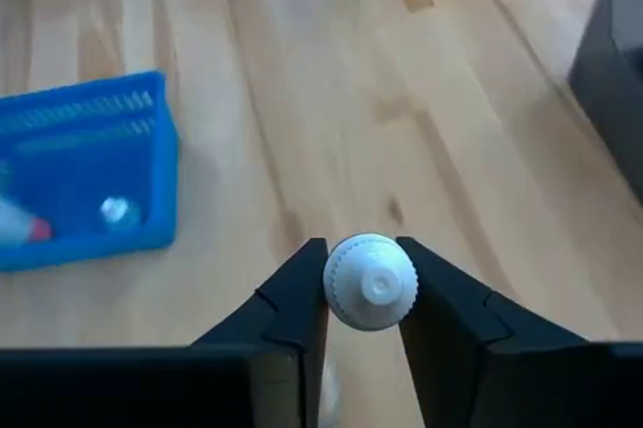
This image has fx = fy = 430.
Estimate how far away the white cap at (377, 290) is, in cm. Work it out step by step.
Physical size ≈ 1.8 cm
Edges: (335, 248), (403, 316)
Size in the image = √((403 − 335)² + (316 − 248)²) = 96 px
Depth = focal length × physical size / size in the image = 430 × 1.8 / 96 = 8.1 cm
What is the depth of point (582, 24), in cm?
32.7
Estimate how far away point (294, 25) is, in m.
0.362
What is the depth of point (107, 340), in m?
0.263
